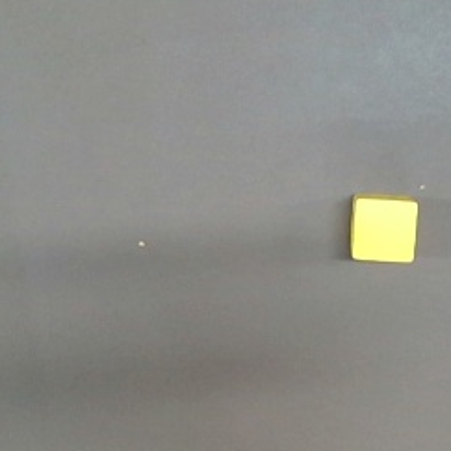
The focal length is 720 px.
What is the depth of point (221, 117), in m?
0.604
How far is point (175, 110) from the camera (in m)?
0.604
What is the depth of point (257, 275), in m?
0.636
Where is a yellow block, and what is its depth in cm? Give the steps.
Location: (383, 218)
Edge pixels: (351, 226), (416, 231)
Span in the image = sqrt((416 - 351)^2 + (231 - 226)^2) = 65 px
Real span: about 5.2 cm
Depth = focal length * real span / span in the image = 720 * 5.2 / 65 = 57.6 cm
